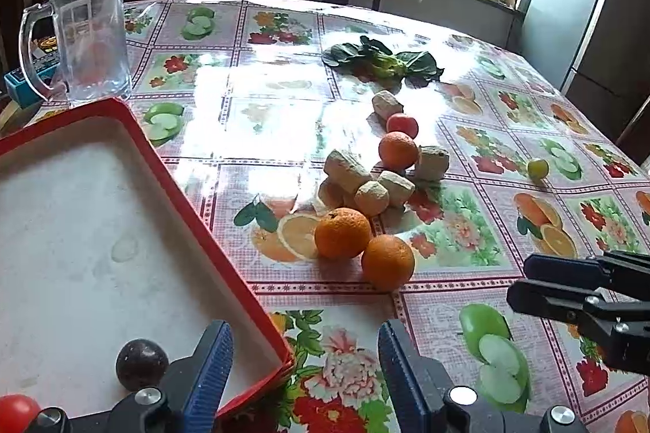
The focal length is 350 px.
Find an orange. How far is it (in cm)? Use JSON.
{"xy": [387, 262], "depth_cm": 20.7}
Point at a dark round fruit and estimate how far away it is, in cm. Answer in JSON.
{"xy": [142, 363], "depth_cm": 14.7}
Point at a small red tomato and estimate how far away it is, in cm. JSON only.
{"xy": [400, 123], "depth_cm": 32.8}
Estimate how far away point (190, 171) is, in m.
0.28
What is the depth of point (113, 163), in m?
0.27
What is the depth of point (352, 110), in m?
0.37
